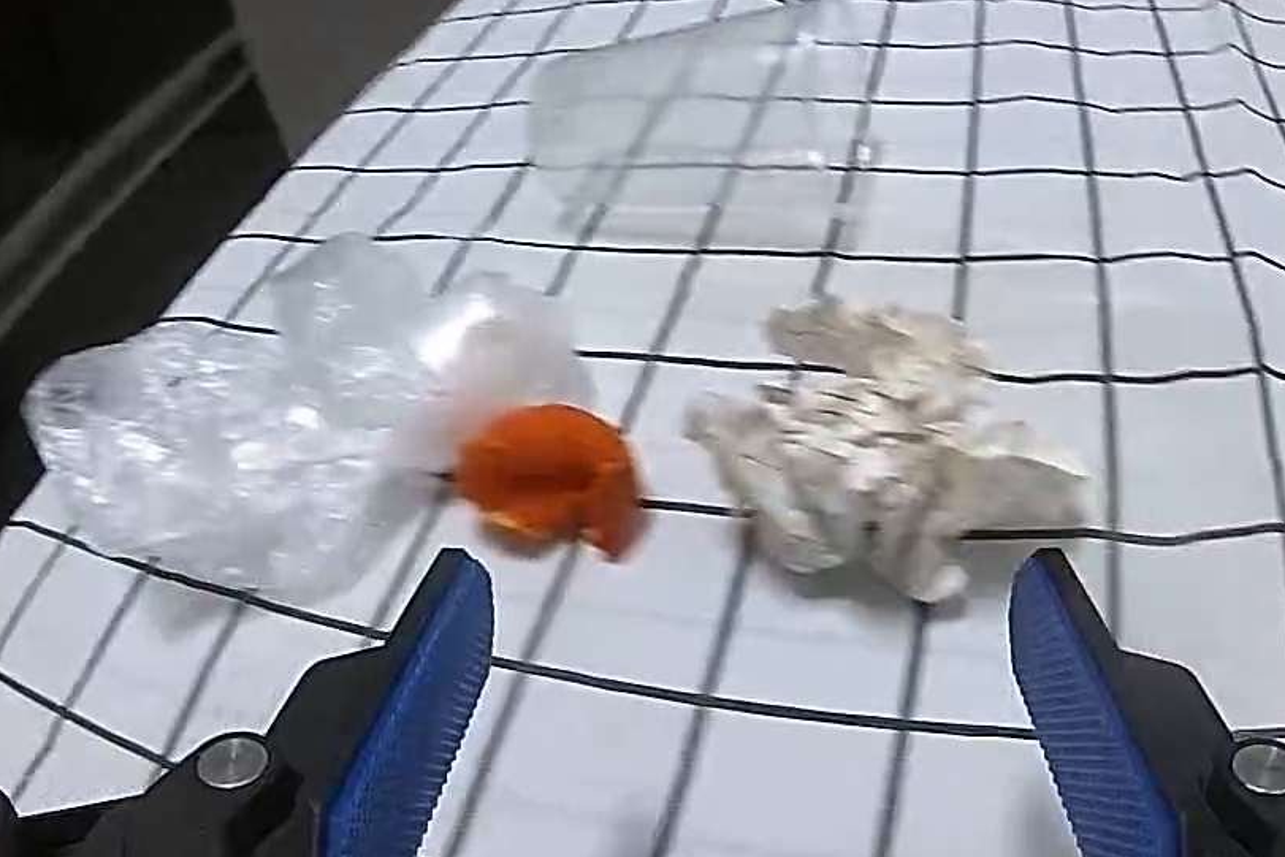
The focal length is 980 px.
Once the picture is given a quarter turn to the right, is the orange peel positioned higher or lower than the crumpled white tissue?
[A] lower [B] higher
B
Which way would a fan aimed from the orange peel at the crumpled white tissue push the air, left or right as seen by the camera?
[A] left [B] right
B
